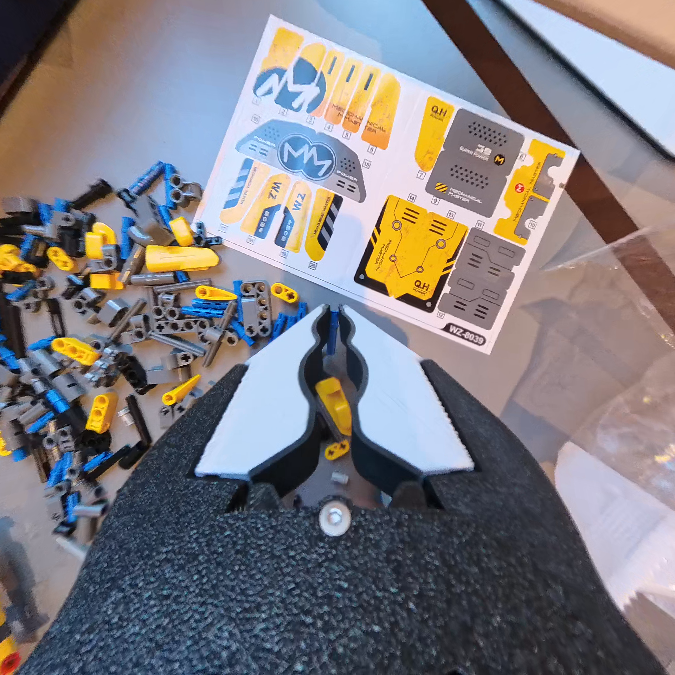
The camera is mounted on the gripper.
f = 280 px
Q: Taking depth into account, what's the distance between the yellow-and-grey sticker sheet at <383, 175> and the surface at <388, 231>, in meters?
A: 0.032m
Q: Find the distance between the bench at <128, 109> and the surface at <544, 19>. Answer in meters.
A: 0.239m
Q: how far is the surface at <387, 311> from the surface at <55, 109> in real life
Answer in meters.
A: 0.224m
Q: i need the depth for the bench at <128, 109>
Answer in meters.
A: 0.163m
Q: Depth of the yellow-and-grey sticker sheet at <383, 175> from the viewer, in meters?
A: 0.165m
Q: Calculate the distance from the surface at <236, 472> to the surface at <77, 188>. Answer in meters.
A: 0.202m
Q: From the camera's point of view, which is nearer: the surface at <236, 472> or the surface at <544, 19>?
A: the surface at <236, 472>
